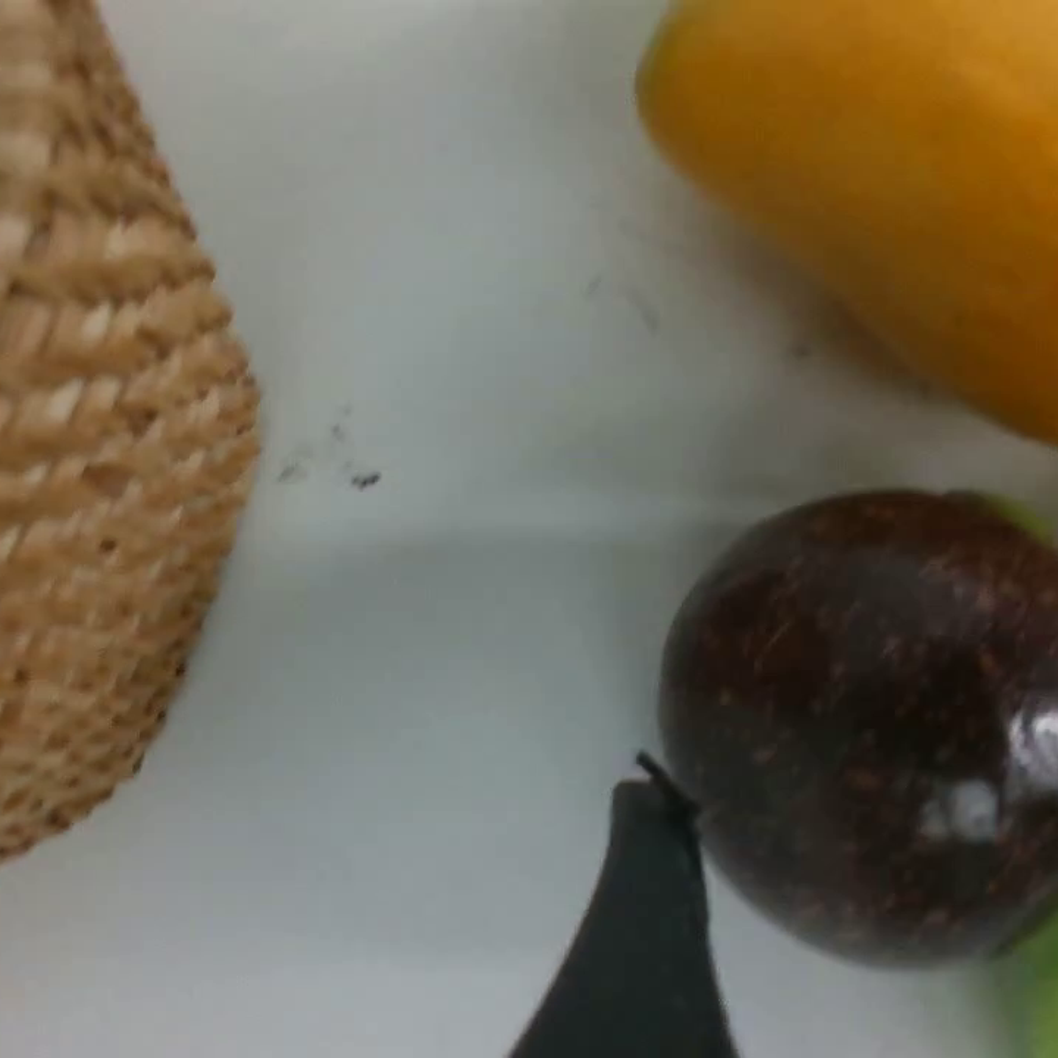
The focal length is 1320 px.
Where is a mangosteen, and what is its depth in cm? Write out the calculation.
Pixel: (901, 659)
Edge pixels: (847, 959), (937, 496)
Apparent span = √((937 - 847)² + (959 - 496)²) = 472 px
Real span ≈ 6.2 cm
Depth = focal length × real span / apparent span = 1320 × 6.2 / 472 = 17.3 cm
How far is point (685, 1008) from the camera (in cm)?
8.3
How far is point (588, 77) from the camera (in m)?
0.243
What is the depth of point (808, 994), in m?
0.080
